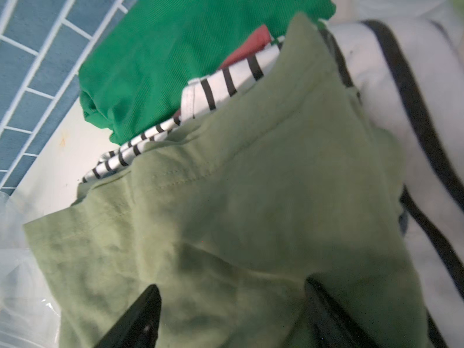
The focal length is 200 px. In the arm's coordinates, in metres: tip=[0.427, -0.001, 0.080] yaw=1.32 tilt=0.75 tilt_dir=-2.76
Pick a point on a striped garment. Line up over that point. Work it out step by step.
Striped garment: pixel (397, 59)
Where the gripper would land: (236, 285)
Error right in the picture ~ 0.069 m
Error up in the picture ~ 0.092 m
Picture right, in the arm's axes = (cos(yaw), sin(yaw)) = (cos(1.32), sin(1.32)) = (0.248, 0.969)
Picture up, in the arm's axes = (-sin(yaw), cos(yaw)) = (-0.969, 0.248)
Move = error right * picture right + error up * picture up = 0.069 * (0.248, 0.969) + 0.092 * (-0.969, 0.248) = (-0.072, 0.090) m
Goal = tip + move = (0.427, -0.001) + (-0.072, 0.090) = (0.355, 0.089) m
Distance to move = sqrt((-0.072)**2 + 0.090**2) = 0.115 m
Lined up before moving (within 0.02 m)? 0.115 >= 0.02, so no
